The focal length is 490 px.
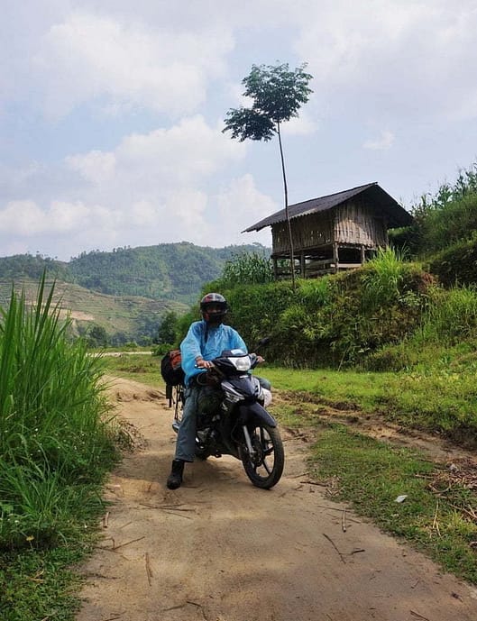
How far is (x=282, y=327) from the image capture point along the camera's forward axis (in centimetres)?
1320

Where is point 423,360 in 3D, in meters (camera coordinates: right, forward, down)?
(3.35, 8.87, 0.90)

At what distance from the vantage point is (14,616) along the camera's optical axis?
2.08 metres

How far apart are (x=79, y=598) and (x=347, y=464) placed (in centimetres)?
269

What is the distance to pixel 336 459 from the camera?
4.56 m

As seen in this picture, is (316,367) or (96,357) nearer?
(96,357)

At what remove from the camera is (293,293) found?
14.3 meters

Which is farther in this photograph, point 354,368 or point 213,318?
point 354,368

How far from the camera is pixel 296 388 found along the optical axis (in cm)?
871

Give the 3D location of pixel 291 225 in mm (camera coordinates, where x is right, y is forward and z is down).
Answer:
(2077, 19078, -3309)

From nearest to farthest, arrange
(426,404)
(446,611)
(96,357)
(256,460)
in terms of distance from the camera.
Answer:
(446,611) < (256,460) < (96,357) < (426,404)

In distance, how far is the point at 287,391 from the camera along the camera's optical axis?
28.3 ft

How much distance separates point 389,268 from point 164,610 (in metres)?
10.9

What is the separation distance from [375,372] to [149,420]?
4.79 meters

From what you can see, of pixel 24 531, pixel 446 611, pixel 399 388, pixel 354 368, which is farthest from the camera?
pixel 354 368

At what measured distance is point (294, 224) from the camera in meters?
19.0

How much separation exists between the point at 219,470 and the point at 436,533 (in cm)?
211

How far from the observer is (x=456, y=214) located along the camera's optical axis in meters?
16.8

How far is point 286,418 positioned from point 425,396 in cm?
182

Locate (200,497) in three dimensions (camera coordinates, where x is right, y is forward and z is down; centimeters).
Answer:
(-29, 375, 144)

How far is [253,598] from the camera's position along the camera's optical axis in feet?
7.61

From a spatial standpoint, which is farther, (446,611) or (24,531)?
(24,531)

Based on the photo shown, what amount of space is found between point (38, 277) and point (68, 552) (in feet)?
7.35
